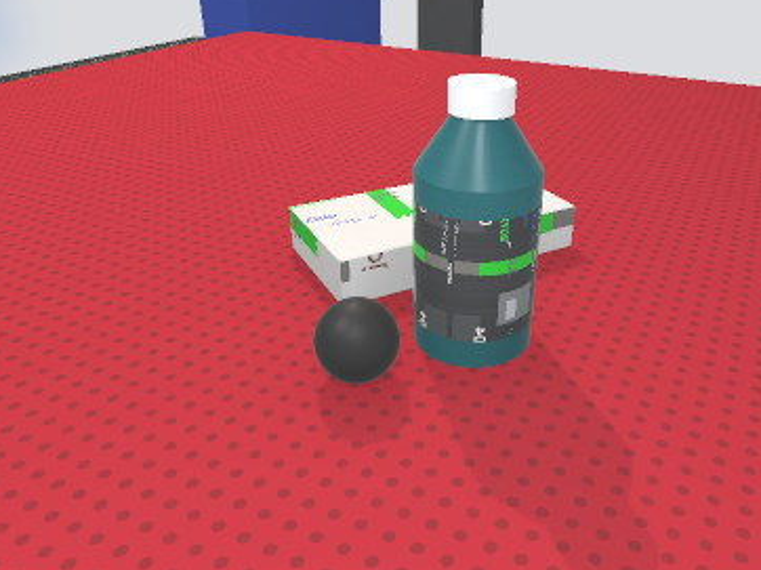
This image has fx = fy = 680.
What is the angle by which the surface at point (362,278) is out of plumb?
0°.
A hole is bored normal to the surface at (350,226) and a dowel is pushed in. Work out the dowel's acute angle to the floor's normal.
0°.
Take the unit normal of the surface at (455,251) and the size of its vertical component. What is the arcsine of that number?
0°.
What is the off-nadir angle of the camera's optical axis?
60°.
